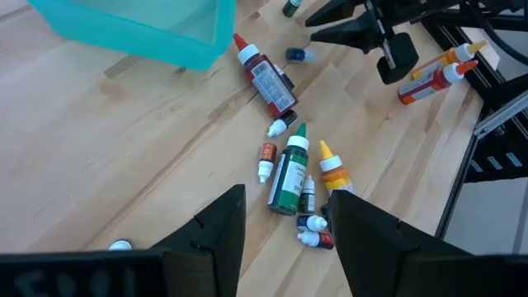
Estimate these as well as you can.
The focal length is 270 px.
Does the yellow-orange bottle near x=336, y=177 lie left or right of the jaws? right
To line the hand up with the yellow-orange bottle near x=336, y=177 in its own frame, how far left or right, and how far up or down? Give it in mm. 79 millimeters right; 94 millimeters down
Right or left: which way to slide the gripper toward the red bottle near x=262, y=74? left
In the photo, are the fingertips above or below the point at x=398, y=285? above
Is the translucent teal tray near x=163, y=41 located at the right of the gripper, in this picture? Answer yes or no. no
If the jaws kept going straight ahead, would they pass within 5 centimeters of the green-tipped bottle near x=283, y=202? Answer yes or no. no
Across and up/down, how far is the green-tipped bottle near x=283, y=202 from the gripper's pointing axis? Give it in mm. 9 millimeters right; 102 millimeters down
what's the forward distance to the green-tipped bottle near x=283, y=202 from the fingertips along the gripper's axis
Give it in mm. approximately 168 millimeters
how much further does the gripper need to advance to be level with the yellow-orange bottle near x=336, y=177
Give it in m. approximately 0.215 meters
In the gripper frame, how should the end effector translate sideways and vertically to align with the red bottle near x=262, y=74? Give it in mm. 15 millimeters left; 31 millimeters up
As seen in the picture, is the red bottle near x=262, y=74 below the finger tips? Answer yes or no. no
